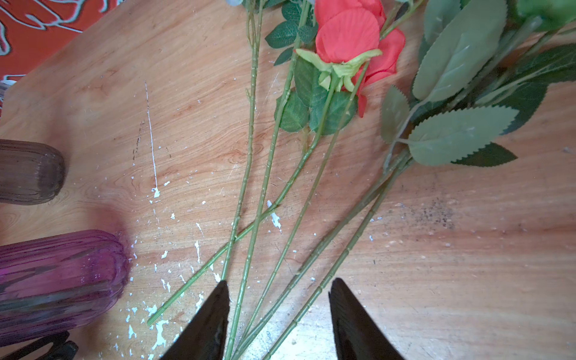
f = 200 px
If I exchange the positions of the red rose near (x=351, y=20) and the purple vase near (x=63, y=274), which way does the purple vase travel in this photo, right or left? right
If the box drawn around the flower stem near (x=370, y=194) is expanded until it covers the purple vase too, which vertical edge of the box stays where it was, the left or right one? right
Compared with the purple vase, does the flower stem near (x=370, y=194) have more room between it and the photo's top edge? no
